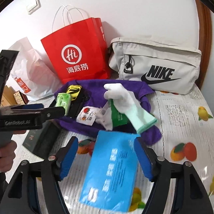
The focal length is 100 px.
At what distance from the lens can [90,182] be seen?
13.8cm

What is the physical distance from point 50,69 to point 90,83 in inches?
9.81

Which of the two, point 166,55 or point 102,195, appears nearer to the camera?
point 102,195

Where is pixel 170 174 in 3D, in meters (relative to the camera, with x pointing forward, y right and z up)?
(0.051, 0.047, -0.049)

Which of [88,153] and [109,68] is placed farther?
[109,68]

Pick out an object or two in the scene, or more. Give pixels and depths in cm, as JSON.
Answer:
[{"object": "white strawberry sachet", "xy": [87, 115], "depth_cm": 30.6}, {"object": "dark box", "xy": [43, 140], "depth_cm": 22.6}, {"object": "green tissue pack", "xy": [63, 100], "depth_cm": 31.6}, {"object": "blue tissue pack", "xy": [111, 171], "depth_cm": 14.5}, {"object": "grey Nike bag", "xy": [155, 66], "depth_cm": 27.4}, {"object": "white glove", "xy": [124, 98], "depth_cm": 23.3}]

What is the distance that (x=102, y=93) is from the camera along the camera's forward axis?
14.57 inches

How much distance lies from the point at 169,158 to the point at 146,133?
90 millimetres

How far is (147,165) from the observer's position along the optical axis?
71mm

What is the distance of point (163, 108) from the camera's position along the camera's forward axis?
280 mm

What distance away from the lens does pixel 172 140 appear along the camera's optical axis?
0.207m

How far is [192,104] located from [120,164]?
1.065 ft

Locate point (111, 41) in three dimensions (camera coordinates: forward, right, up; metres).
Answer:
(0.306, 0.017, 0.235)

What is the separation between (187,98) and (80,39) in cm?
44.0

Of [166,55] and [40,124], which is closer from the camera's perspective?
[40,124]

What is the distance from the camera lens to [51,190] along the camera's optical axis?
0.040 metres

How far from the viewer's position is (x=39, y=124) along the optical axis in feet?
0.318

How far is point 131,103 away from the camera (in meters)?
0.222
